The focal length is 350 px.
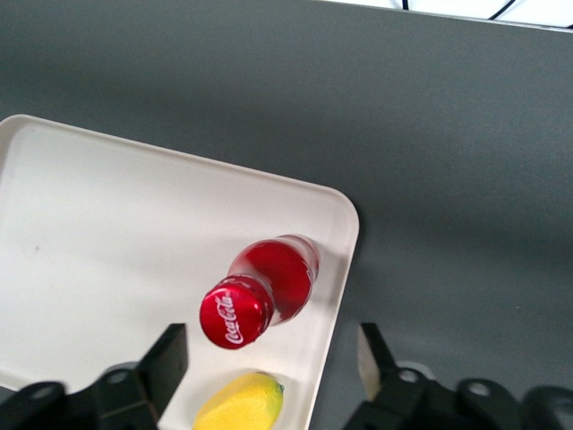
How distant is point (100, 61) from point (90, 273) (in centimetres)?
21.3

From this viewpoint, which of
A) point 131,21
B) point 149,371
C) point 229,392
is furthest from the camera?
point 131,21

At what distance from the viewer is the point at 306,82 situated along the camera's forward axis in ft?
1.054

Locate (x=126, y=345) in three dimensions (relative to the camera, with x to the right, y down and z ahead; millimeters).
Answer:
(-159, 126, 333)

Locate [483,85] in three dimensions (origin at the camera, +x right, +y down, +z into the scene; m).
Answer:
(0.171, -0.116, 0.304)

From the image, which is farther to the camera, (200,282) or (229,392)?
(200,282)

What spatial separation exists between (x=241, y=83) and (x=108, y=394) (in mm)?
292

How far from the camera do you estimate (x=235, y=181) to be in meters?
0.325

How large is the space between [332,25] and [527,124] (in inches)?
7.73

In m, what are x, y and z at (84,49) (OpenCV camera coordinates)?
(-0.209, -0.168, 0.346)

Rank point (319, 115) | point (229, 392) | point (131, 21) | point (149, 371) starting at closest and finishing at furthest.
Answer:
point (149, 371) < point (229, 392) < point (319, 115) < point (131, 21)

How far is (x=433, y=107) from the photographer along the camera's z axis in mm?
308

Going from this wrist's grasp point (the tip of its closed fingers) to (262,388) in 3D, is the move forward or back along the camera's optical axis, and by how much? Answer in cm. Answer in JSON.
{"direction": "forward", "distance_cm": 13.2}

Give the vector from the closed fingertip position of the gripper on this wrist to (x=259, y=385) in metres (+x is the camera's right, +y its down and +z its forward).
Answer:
(-0.017, 0.090, 0.134)

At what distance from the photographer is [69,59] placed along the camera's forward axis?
0.348 meters

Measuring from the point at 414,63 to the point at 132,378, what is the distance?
0.323 metres

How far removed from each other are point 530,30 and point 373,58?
13.7 cm

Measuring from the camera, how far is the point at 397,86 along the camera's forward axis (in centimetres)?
31.2

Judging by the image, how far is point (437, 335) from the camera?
0.303 m

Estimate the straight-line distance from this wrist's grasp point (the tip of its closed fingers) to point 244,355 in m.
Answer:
0.184

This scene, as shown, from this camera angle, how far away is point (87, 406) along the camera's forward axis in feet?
0.305

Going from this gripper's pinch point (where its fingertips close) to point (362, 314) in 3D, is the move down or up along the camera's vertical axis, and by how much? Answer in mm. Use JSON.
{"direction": "down", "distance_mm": 36}

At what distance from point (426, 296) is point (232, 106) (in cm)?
25.0

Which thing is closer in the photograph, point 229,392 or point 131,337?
point 229,392

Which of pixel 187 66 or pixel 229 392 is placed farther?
pixel 187 66

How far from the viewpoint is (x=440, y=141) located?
1.007ft

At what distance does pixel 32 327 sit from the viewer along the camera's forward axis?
1.130 feet
